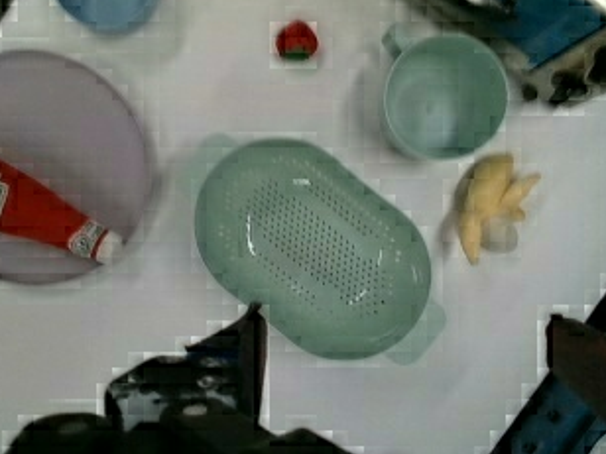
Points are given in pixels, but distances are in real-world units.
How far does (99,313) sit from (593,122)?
1.844 ft

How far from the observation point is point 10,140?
24.17 inches

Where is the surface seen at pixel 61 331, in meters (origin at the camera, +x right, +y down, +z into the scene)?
(-0.252, 0.109, 0.632)

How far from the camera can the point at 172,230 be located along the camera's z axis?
0.633m

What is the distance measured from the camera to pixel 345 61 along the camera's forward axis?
0.638 m

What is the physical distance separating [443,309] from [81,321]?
1.261ft

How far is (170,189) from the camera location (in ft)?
2.073

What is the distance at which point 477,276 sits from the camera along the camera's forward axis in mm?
661

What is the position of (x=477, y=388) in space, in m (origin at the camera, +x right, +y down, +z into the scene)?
(0.186, 0.173, 0.659)

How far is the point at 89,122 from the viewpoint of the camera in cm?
61.7

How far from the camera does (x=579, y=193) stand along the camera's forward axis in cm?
66.3

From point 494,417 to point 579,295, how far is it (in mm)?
159

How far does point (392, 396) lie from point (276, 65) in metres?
0.373

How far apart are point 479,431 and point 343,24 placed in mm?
456

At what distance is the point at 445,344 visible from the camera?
0.659 m

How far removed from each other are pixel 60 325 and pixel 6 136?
202mm

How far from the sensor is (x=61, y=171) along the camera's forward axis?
61.5 cm

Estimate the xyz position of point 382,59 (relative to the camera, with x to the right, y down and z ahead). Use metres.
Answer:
(0.084, -0.176, 0.639)
